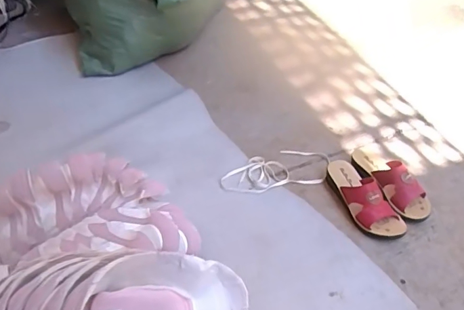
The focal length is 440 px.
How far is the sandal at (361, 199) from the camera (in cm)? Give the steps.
Opposite edges: (335, 160), (391, 238)
Actual size ≈ 20.7 cm
Size in pixels = √((391 - 335)² + (238 - 160)²) = 96 px
Distance = focal length × actual size / size in pixels = 440 × 20.7 / 96 = 94.9 cm
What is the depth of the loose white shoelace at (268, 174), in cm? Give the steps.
Opposite edges: (220, 179), (329, 163)
Actual size ≈ 25.6 cm
Size in pixels = √((329 - 220)² + (179 - 163)²) = 110 px
Distance = focal length × actual size / size in pixels = 440 × 25.6 / 110 = 102.4 cm
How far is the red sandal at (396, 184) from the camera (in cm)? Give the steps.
Opposite edges: (359, 148), (424, 220)
Actual size ≈ 21.8 cm
Size in pixels = √((424 - 359)² + (220 - 148)²) = 97 px
Distance = focal length × actual size / size in pixels = 440 × 21.8 / 97 = 98.9 cm
